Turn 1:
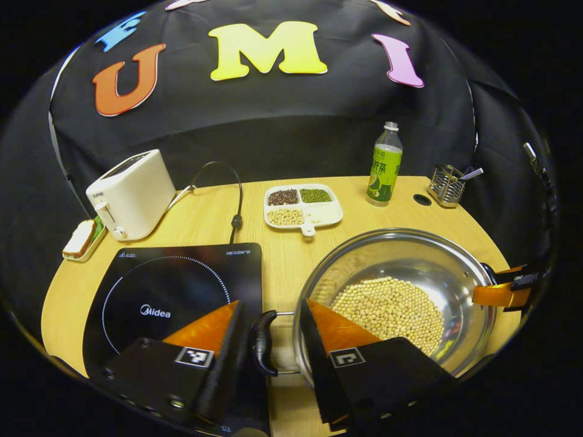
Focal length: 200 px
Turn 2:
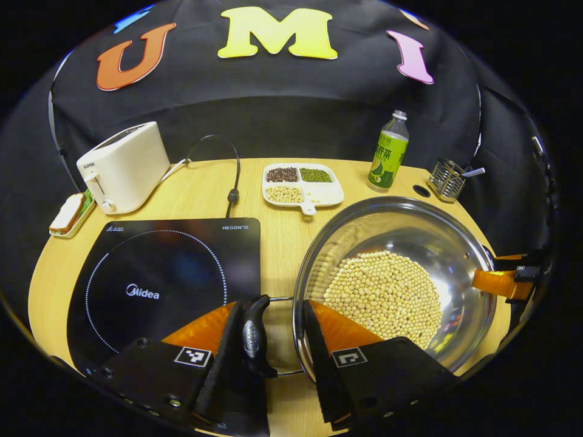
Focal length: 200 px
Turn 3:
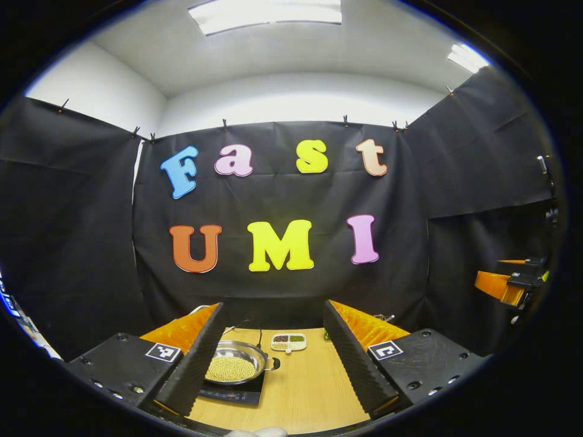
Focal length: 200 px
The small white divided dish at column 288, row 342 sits 67.5 centimetres from the camera.
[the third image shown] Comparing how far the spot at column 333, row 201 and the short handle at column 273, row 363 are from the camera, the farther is the spot at column 333, row 201.
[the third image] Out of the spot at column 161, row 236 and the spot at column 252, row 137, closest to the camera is the spot at column 161, row 236.
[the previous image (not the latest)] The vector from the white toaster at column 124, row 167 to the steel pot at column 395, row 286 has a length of 45.0 centimetres.
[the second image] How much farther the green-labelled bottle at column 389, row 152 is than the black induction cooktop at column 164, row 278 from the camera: 15.8 centimetres.
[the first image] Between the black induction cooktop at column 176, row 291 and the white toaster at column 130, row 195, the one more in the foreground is the black induction cooktop.
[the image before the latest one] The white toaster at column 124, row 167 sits 23.1 centimetres from the camera.
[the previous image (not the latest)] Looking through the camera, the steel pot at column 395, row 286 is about 18.9 centimetres away.
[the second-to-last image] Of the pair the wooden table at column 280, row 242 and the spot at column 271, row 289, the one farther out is the wooden table at column 280, row 242.
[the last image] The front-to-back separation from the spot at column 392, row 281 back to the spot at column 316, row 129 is 19.2 centimetres.
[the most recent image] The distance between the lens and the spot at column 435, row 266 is 82.3 centimetres.
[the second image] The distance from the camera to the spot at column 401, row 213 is 20.4 centimetres.
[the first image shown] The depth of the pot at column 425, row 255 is 21.3 centimetres.
